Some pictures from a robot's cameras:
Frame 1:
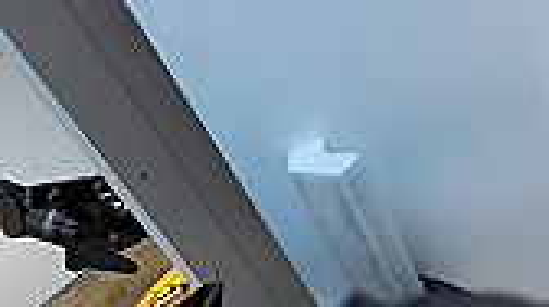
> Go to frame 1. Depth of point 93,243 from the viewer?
~32.1 centimetres
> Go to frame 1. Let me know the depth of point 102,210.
~35.2 centimetres
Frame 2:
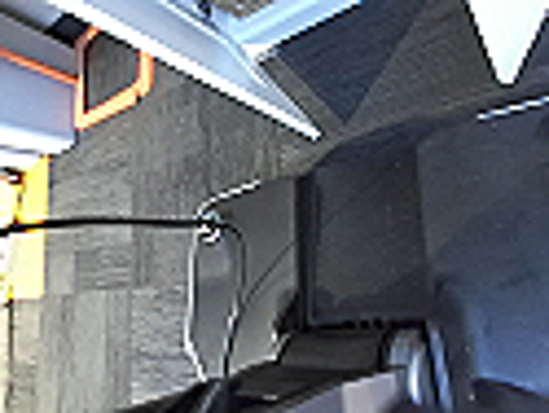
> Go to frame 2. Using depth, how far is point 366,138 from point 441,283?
~46.9 centimetres
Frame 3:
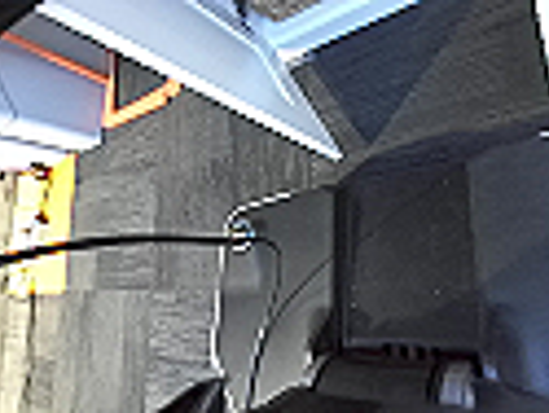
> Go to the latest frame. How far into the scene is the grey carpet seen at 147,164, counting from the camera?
~136.3 centimetres
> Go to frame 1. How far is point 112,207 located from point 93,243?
~5.0 centimetres
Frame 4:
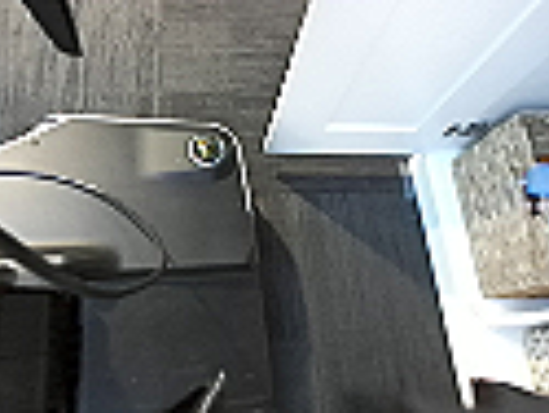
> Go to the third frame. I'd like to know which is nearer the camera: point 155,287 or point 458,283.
point 458,283
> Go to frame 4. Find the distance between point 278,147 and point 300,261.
~25.7 centimetres
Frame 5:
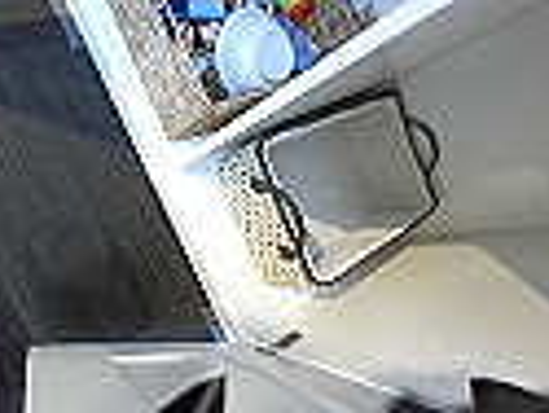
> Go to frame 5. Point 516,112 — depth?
~63.3 centimetres
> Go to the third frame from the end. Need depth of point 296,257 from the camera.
~59.8 centimetres
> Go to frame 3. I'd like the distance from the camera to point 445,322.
~45.8 centimetres
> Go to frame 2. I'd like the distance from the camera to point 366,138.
~84.6 centimetres
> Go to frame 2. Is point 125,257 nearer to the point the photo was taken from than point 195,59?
no
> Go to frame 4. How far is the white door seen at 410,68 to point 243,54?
~50.9 centimetres
